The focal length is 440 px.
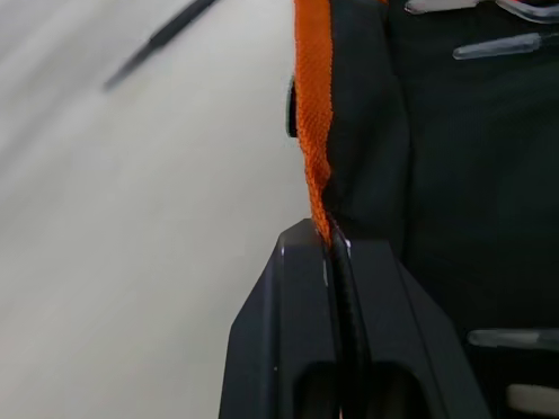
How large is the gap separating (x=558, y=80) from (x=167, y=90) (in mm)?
161

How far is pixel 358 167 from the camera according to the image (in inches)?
4.95

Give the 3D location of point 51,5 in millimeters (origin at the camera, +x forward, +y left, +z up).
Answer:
(290, 154, 138)

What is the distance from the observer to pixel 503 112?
0.14 m

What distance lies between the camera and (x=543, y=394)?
109 mm

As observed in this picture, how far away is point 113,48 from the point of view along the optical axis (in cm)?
24.2

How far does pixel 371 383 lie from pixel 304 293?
1.6 centimetres

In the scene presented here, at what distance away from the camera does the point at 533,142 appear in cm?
13.4

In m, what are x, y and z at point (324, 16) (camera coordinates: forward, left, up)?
(0.129, -0.013, 0.057)

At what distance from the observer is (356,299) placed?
67mm

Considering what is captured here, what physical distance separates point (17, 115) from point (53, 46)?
0.05 meters

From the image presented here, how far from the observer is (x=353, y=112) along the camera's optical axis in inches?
5.03

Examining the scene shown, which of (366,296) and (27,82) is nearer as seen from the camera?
(366,296)

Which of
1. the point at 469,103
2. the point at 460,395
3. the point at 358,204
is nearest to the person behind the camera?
the point at 460,395

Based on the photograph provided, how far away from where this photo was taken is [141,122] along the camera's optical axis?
20.5 cm

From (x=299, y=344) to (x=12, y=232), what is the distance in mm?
187

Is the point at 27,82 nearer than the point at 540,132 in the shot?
No

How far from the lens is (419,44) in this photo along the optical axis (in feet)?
0.54

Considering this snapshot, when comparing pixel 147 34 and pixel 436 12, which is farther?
pixel 147 34

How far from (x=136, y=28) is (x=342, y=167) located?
0.18m

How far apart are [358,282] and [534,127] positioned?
3.99 inches

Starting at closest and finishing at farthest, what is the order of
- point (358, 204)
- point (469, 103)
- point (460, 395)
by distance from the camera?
point (460, 395), point (358, 204), point (469, 103)

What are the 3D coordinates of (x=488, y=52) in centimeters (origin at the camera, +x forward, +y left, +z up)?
(15.3, -7.4, 5.6)
